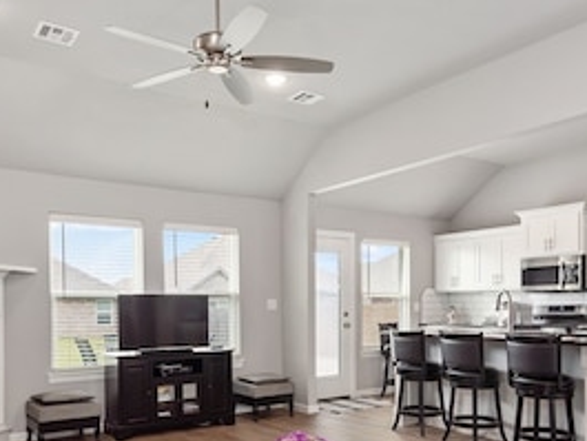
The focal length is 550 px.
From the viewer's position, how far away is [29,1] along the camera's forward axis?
3430 millimetres

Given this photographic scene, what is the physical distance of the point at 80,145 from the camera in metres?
5.25

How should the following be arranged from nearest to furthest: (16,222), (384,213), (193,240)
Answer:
(16,222)
(193,240)
(384,213)

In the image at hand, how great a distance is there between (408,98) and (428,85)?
0.85ft

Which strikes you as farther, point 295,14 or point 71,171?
point 71,171

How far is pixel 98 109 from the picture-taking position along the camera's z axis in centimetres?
497

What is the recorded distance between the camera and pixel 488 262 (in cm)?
742

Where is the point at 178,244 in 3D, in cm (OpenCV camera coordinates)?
(-129, 32, 617)

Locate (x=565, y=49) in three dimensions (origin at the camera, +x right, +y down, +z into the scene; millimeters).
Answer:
(1741, -1046, 3753)

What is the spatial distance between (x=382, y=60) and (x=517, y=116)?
3.40 feet

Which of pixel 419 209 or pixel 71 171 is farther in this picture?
pixel 419 209

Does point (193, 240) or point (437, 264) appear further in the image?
point (437, 264)

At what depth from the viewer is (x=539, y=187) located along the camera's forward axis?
7328 mm

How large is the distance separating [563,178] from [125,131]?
5.27 metres

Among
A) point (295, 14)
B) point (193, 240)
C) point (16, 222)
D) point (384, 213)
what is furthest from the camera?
point (384, 213)

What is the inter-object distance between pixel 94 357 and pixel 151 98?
260 centimetres

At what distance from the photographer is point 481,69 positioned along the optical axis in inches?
168

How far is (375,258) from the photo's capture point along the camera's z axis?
7.71 m

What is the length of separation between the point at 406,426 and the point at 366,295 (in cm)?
247

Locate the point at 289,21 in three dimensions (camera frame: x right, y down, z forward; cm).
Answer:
(-3, -119, 365)

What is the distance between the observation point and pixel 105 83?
187 inches

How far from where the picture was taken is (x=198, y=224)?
628cm

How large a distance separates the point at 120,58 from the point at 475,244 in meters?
5.30
